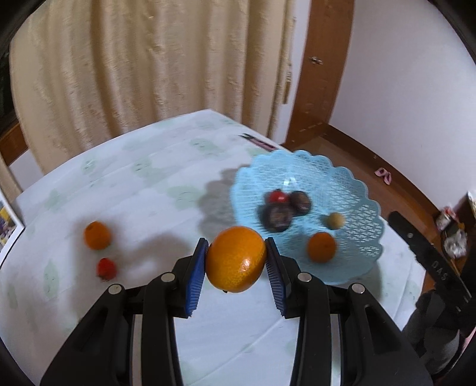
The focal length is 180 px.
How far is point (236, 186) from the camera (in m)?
0.22
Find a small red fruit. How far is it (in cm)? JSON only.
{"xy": [106, 270], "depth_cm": 16.0}
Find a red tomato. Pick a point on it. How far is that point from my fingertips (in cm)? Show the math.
Where the fingertips would meet: at (235, 243), depth ≈ 13.1 cm
Red tomato: at (276, 196), depth ≈ 24.8 cm
Forward = object depth - fingertip depth = 24.8 - 13.1 = 11.7 cm
Right of the fingertips ≈ 5.7 cm
Down from the fingertips ≈ -3.4 cm
Straight-line distance = sqrt(forward^2 + right^2 + down^2) = sqrt(11.7^2 + 5.7^2 + (-3.4)^2) = 13.5 cm
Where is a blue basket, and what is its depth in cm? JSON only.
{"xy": [333, 189], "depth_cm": 27.1}
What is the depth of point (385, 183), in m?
1.66
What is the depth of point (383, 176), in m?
1.70
